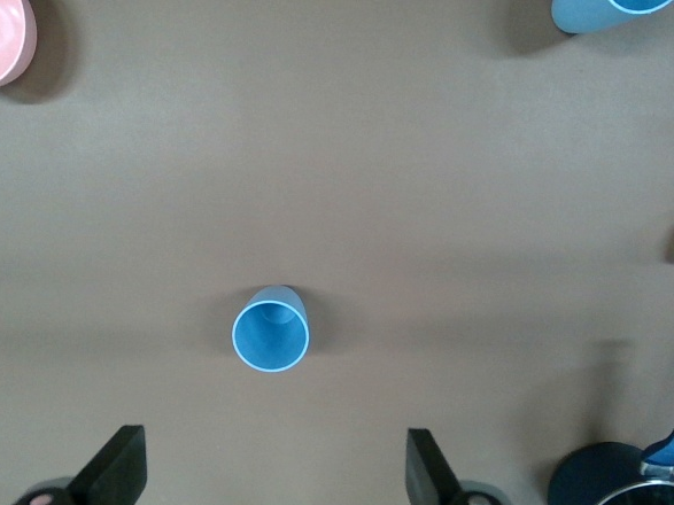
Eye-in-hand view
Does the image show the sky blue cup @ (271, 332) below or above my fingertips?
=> above
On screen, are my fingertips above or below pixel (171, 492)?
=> above
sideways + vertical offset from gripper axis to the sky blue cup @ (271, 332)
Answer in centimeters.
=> 3.1 left and 4.8 down
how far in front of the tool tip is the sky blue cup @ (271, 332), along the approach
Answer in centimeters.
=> 36.5
